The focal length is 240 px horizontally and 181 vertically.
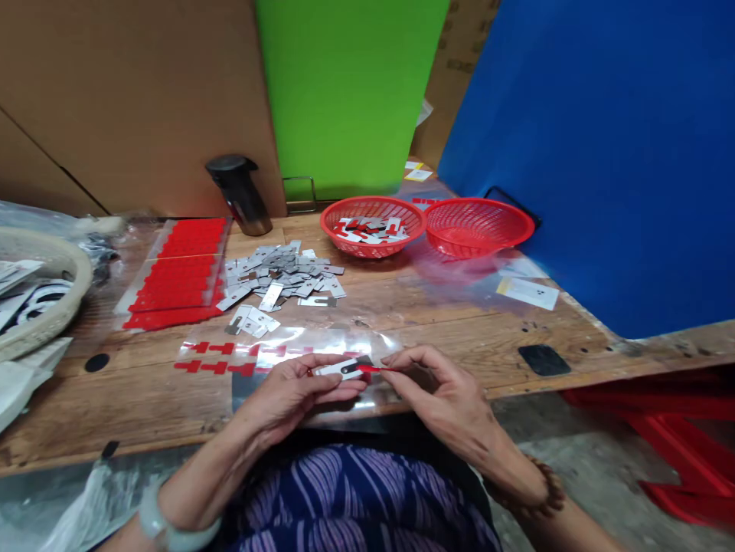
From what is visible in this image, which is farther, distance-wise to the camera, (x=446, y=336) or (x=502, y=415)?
(x=502, y=415)

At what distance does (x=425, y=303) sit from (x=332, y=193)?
0.408 meters

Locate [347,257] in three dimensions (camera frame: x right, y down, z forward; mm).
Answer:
(-40, -47, 470)

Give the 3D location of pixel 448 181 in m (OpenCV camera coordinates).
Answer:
(0.191, -0.308, 0.643)

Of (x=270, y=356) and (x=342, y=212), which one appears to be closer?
(x=270, y=356)

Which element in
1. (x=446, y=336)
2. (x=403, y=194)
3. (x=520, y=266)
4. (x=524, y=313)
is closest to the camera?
(x=446, y=336)

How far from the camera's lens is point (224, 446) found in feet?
0.561

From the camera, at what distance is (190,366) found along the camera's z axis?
11.64 inches

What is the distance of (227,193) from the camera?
38.3 cm

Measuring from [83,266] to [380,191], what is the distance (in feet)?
1.985

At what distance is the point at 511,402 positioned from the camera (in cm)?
100.5

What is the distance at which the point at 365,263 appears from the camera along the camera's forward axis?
0.462 meters

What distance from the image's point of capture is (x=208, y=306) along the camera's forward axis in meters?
0.356

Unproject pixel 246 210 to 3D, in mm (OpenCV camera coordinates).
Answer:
(-237, -170, 435)

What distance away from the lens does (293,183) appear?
1.778ft

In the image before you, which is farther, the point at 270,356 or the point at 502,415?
the point at 502,415

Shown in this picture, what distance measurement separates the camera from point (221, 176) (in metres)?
0.358

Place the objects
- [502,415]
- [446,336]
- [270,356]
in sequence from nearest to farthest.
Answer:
[270,356]
[446,336]
[502,415]

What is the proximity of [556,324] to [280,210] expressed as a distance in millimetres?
565

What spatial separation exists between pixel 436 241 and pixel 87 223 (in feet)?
2.549

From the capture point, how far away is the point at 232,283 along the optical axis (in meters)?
0.392

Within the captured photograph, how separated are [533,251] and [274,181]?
1.687 feet

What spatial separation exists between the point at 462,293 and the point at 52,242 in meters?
0.728
